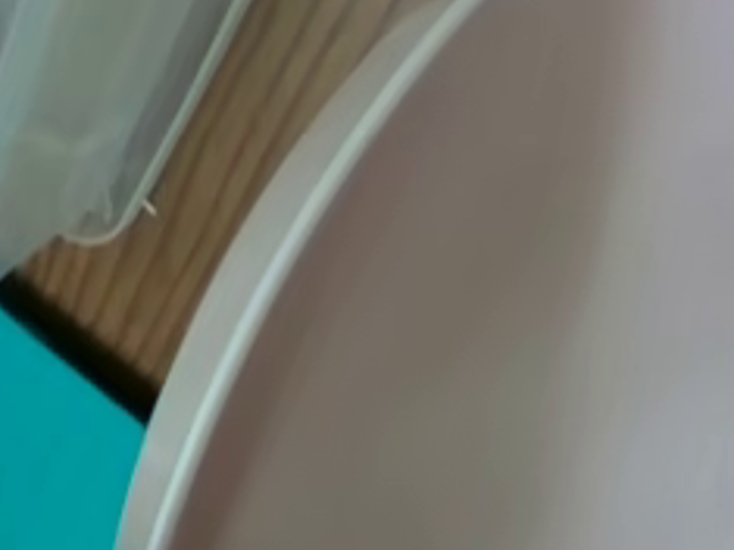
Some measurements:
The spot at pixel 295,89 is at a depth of 29.0 cm.
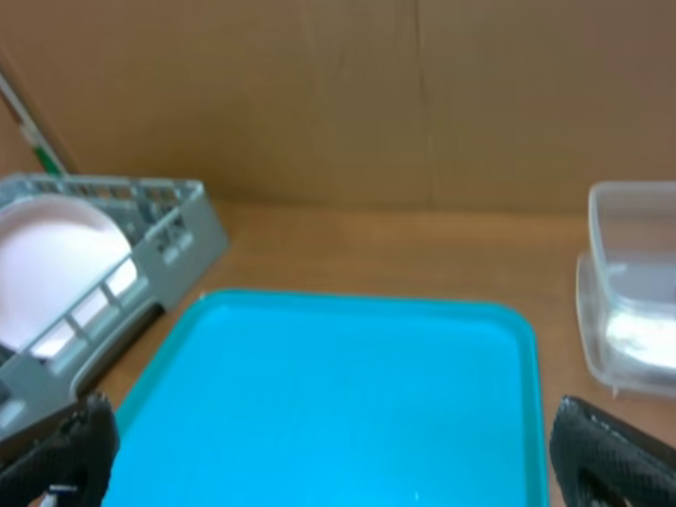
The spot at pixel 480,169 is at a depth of 63.5 cm.
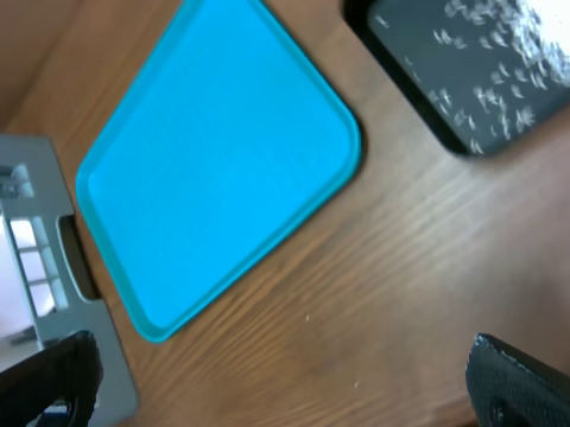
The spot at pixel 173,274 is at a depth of 50.8 cm.
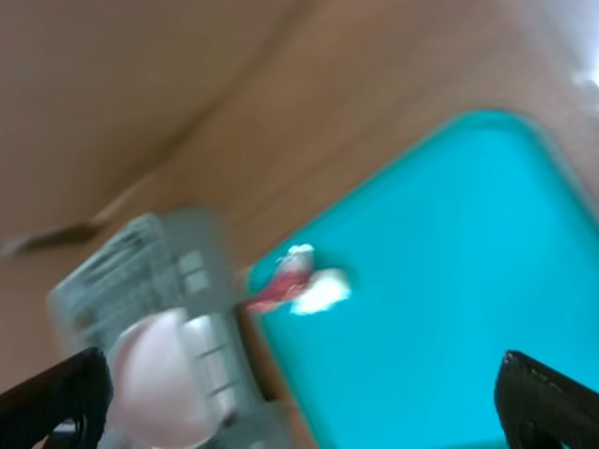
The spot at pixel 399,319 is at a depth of 45.2 cm.
